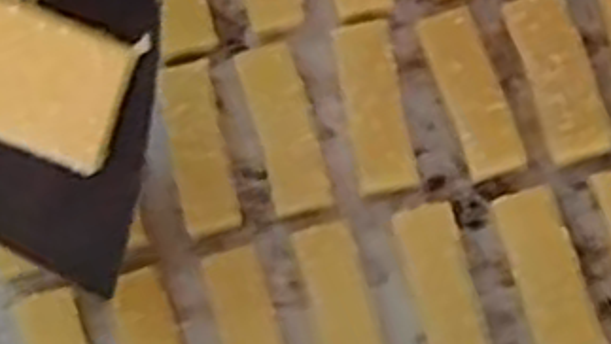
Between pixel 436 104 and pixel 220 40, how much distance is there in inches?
3.79

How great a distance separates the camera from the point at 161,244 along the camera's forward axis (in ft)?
1.624

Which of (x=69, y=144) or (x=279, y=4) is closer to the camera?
(x=69, y=144)

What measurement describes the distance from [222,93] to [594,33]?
0.538 feet

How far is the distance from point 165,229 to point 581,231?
0.173 meters

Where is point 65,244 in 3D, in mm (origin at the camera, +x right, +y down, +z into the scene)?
(-87, 26, 435)

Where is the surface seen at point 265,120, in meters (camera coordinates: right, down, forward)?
(-0.016, -0.021, 0.494)

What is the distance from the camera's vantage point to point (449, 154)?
1.670 ft

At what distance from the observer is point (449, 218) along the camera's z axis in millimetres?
487

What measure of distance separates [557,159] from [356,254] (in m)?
0.094

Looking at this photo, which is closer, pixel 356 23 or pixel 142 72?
pixel 142 72

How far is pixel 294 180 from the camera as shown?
49.1 cm

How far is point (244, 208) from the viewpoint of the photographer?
502 mm

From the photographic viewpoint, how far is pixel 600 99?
0.505 m

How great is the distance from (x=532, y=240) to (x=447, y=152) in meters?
0.053

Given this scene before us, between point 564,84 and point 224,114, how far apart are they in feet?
0.469

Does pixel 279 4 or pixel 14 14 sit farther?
pixel 279 4

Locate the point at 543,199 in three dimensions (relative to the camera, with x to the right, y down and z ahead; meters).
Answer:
(0.096, 0.011, 0.490)

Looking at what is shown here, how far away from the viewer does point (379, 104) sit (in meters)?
0.505

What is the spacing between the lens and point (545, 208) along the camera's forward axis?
48.9 cm

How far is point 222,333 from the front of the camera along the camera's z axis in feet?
1.576
